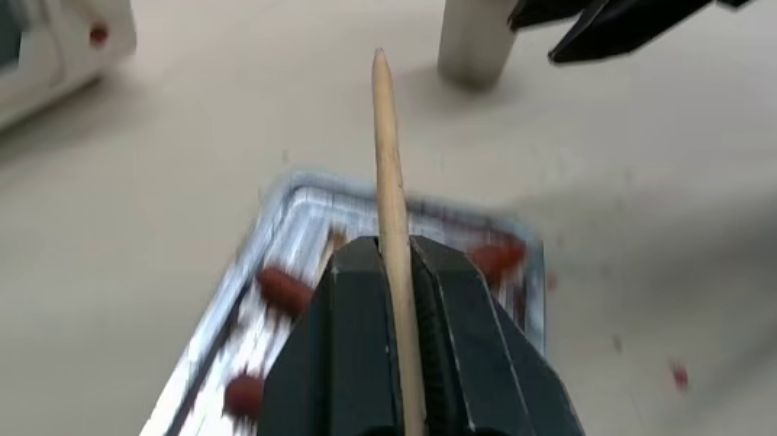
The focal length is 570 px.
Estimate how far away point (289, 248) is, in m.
0.267
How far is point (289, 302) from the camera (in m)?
0.239
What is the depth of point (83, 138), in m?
0.318
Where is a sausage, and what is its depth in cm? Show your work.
Pixel: (284, 293)
Endpoints: (273, 306), (290, 276)
Apparent size = sqrt((290 - 273)**2 + (306 - 276)**2) = 34 px
Real size ~ 1.5 cm
Depth = focal length * real size / apparent size = 570 * 1.5 / 34 = 25.1 cm
